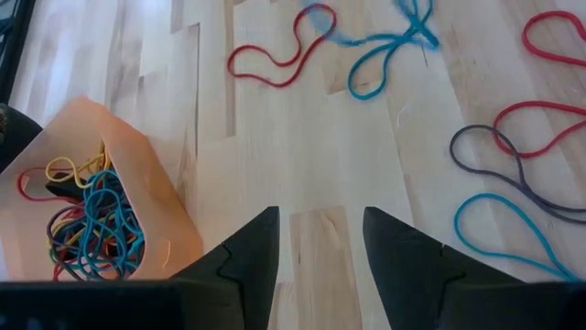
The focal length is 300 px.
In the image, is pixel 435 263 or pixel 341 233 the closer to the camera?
pixel 435 263

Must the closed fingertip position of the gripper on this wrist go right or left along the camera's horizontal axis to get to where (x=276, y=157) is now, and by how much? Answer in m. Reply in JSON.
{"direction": "left", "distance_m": 0.026}

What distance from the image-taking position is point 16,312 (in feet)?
0.116

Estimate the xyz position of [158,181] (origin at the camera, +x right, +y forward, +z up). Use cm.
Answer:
(-12.2, 26.4, -1.2)

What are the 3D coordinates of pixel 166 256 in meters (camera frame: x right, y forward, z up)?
(-0.087, 0.198, -0.059)

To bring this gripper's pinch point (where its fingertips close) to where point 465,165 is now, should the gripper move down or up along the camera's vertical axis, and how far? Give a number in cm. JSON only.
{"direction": "up", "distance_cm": 2.1}

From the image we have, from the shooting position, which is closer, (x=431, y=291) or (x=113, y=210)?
(x=431, y=291)

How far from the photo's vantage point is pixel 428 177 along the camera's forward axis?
19.7cm

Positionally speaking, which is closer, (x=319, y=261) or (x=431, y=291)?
(x=431, y=291)

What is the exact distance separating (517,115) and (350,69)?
12.1 centimetres

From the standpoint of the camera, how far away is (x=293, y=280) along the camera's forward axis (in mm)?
212

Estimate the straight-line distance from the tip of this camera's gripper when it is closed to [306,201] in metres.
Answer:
0.116

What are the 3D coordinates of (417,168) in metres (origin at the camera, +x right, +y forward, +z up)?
(0.083, 0.201, 0.000)

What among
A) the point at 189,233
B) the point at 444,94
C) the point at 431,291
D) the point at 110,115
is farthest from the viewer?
the point at 110,115

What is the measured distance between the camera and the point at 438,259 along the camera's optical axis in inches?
2.61

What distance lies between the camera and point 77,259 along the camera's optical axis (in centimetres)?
24.8

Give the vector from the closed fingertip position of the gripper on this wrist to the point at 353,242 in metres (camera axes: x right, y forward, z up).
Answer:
(0.030, 0.094, -0.032)

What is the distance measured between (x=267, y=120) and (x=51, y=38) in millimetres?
436

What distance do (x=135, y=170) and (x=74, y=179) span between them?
0.308 feet

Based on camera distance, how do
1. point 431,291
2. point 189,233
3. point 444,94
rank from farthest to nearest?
point 189,233 → point 444,94 → point 431,291

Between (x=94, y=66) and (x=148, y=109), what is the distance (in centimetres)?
14.3

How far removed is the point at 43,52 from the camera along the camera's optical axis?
454mm

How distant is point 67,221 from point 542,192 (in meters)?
0.359

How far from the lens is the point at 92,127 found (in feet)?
0.956

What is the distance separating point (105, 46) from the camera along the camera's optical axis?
394 mm

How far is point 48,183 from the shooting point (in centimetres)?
28.2
